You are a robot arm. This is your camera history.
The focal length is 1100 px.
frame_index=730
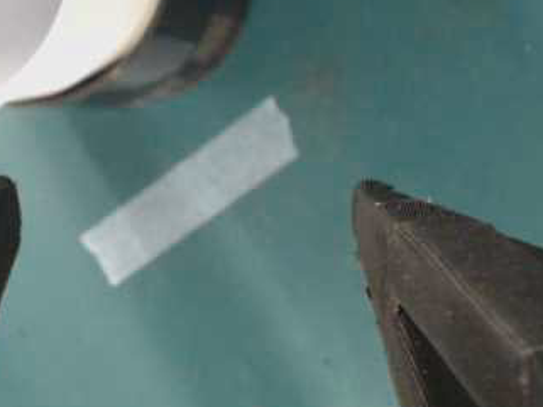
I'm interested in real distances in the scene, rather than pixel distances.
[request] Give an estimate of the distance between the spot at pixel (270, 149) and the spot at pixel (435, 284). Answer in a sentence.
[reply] Measured point to point, the spot at pixel (270, 149) and the spot at pixel (435, 284) are 20.1 cm apart.
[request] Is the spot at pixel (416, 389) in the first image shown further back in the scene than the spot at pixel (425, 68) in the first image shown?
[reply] Nope
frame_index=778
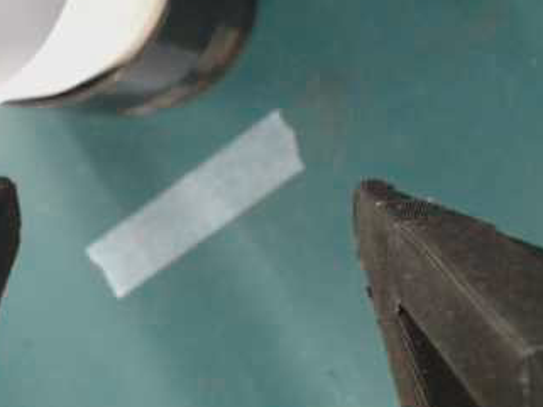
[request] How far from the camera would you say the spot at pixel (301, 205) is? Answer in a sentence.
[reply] The spot at pixel (301, 205) has a depth from the camera of 31.5 cm.
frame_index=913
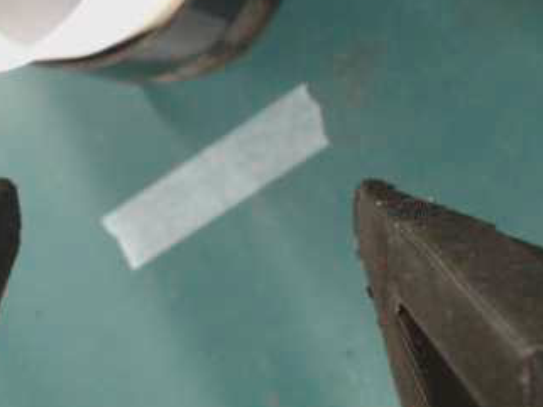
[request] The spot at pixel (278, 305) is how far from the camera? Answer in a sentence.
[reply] The spot at pixel (278, 305) appears at a camera distance of 31.2 cm.
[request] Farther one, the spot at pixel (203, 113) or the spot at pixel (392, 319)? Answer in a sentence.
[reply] Seen from the camera, of the spot at pixel (203, 113) and the spot at pixel (392, 319) the further one is the spot at pixel (203, 113).
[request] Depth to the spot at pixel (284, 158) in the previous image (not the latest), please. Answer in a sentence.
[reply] The estimated depth of the spot at pixel (284, 158) in the previous image (not the latest) from the camera is 31.5 cm.
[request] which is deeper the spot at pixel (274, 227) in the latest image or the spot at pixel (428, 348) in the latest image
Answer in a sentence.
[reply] Of the spot at pixel (274, 227) in the latest image and the spot at pixel (428, 348) in the latest image, the one farther from the camera is the spot at pixel (274, 227) in the latest image.
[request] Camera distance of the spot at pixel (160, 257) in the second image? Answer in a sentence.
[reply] The spot at pixel (160, 257) in the second image has a depth from the camera of 32.5 cm.
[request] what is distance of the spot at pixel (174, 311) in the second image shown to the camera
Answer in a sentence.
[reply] Measured from the camera, the spot at pixel (174, 311) in the second image shown is 32.5 cm away.
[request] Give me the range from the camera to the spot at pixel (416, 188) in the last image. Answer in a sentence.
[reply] Seen from the camera, the spot at pixel (416, 188) in the last image lies at a depth of 30.2 cm.
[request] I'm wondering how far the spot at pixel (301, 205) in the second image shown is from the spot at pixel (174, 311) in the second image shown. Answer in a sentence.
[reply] The Euclidean distance from the spot at pixel (174, 311) in the second image shown to the spot at pixel (301, 205) in the second image shown measures 5.0 cm.
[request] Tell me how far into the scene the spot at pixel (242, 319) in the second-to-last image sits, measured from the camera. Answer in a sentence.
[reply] From the lens, the spot at pixel (242, 319) in the second-to-last image is about 31.9 cm away.
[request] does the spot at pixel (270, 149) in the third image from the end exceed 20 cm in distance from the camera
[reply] Yep
